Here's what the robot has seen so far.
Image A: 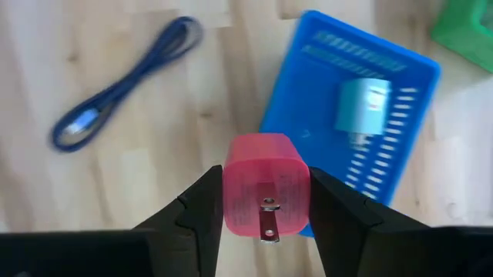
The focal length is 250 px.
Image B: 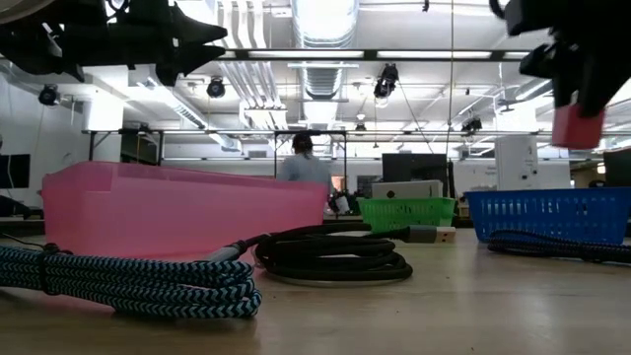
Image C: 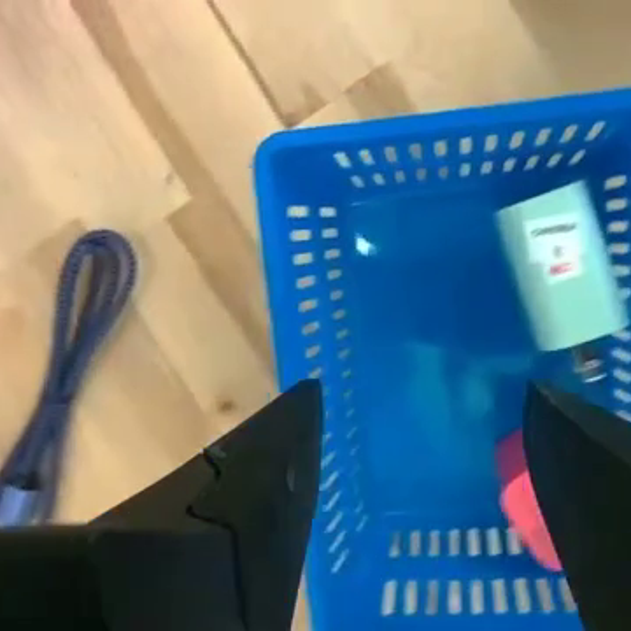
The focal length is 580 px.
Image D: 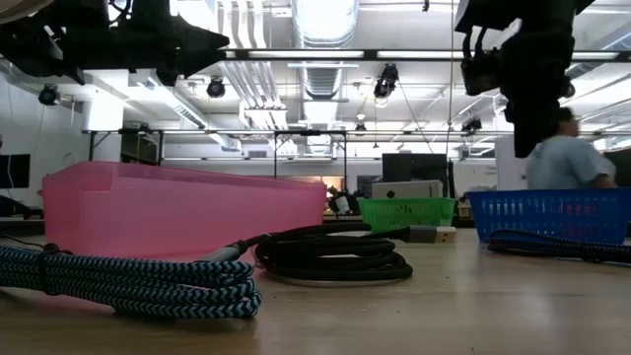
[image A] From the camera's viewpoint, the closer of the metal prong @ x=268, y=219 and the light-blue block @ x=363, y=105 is the metal prong.
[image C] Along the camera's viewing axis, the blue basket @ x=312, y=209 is 17.6 cm out.
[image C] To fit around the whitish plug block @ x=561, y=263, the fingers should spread 2.5 cm.
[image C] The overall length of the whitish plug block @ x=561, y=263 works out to 4.3 cm.
